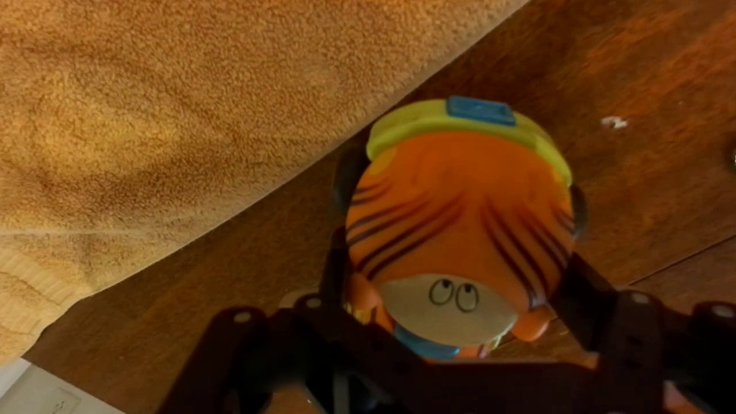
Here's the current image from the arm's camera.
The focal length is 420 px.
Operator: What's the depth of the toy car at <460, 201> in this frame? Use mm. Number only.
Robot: 128
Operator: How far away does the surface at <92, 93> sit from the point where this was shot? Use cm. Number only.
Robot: 18
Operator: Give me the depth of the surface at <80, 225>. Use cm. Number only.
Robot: 23
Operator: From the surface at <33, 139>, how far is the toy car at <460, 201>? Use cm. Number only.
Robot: 20
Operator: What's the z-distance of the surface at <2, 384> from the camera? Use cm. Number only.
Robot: 132
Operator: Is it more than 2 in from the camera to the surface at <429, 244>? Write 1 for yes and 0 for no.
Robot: 1
